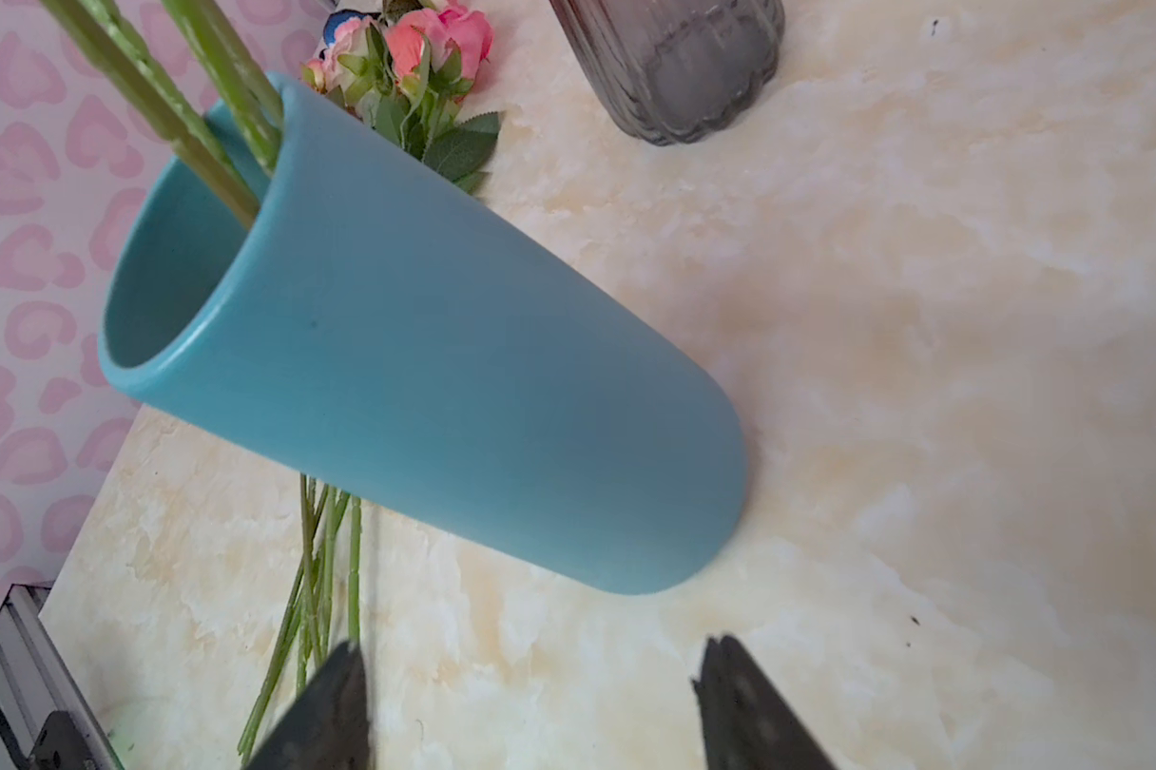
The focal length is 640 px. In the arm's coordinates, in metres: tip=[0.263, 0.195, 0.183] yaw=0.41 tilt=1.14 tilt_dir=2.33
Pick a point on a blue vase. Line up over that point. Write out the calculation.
Blue vase: pixel (374, 337)
Spot straight below the gripper: (832, 707)
Gap right in the picture ≈ -0.030 m
Gap up in the picture ≈ 0.058 m
Picture right, in the arm's axes = (cos(yaw), sin(yaw)) = (cos(0.41), sin(0.41)) = (0.917, 0.399)
Picture up, in the arm's axes = (-sin(yaw), cos(yaw)) = (-0.399, 0.917)
Move = gap right * picture right + gap up * picture up = -0.030 * (0.917, 0.399) + 0.058 * (-0.399, 0.917) = (-0.051, 0.041) m
Target = tip + move = (0.263, 0.195) + (-0.051, 0.041) = (0.212, 0.236) m
Distance to move = sqrt((-0.051)^2 + 0.041^2) = 0.065 m
Lined up already (within 0.02 m)? 0.065 >= 0.02, so no
